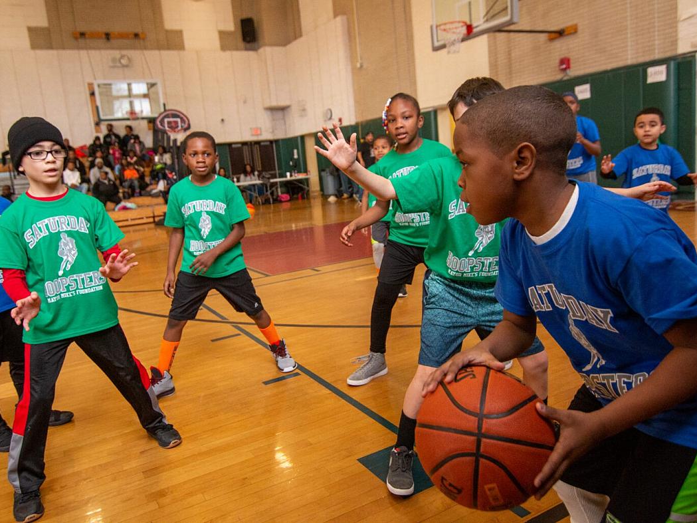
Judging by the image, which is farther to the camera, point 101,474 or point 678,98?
point 678,98

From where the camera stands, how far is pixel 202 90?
66.8 ft

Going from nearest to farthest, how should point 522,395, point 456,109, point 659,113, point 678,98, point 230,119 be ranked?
point 522,395 → point 456,109 → point 659,113 → point 678,98 → point 230,119

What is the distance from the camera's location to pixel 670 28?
9.05 metres

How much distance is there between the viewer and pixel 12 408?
3.48 metres

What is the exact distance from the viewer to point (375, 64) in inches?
651

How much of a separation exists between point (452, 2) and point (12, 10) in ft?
48.2

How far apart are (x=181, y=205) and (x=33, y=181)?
1087 mm

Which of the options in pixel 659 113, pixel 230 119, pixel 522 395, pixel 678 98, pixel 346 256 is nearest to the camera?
pixel 522 395

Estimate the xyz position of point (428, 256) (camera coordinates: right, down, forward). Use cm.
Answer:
(35, -2, 239)

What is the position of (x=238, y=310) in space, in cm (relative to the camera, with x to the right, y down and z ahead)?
(-74, 33, 368)

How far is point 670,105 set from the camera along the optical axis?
30.5 ft

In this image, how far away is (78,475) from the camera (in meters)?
2.61

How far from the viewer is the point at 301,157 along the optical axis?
21515 mm

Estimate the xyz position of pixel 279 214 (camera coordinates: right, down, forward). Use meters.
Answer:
(-1.86, -1.27, 14.71)

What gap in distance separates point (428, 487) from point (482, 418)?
1.03m

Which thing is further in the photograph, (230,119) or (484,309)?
(230,119)

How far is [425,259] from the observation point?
94.5 inches

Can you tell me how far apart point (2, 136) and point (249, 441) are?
62.4 ft

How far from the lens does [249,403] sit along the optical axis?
3.28 meters

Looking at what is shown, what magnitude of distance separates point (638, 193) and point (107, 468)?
2628mm

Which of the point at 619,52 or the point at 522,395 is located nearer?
the point at 522,395

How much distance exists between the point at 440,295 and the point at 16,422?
191 cm
